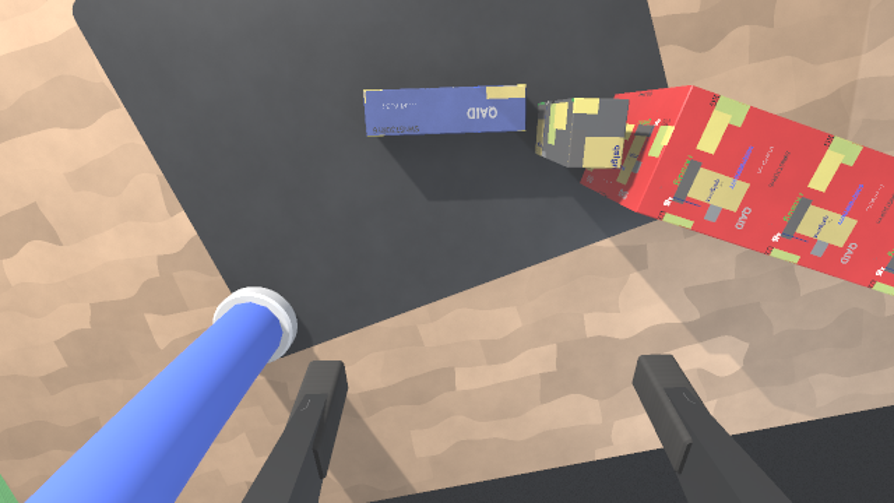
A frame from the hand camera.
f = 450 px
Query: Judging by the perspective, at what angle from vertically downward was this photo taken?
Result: ~17°.
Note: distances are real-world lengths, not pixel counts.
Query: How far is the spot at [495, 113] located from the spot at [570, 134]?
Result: ~10 centimeters.
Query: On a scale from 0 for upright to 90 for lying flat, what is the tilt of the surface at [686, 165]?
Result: ~90°.
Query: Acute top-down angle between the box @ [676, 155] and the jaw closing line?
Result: ~19°.
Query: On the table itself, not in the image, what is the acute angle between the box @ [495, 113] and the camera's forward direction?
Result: ~87°.
